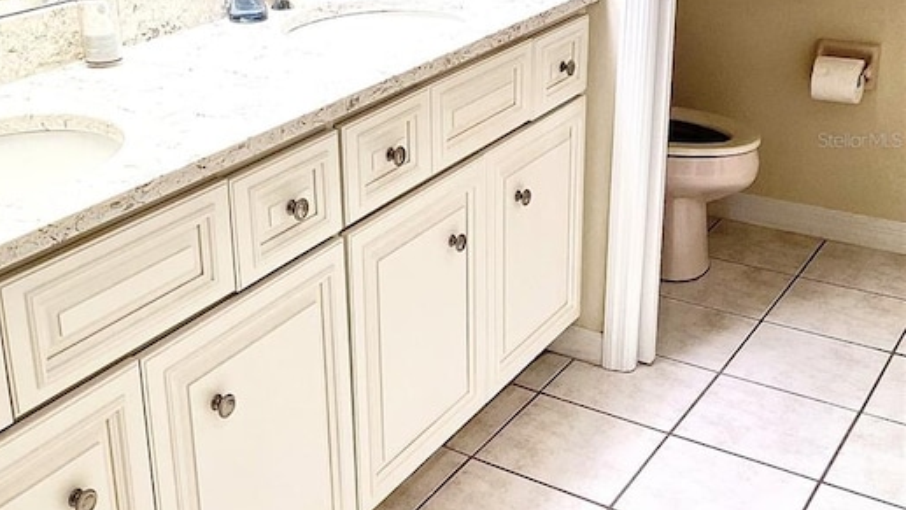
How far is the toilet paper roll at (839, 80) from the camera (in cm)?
293.2
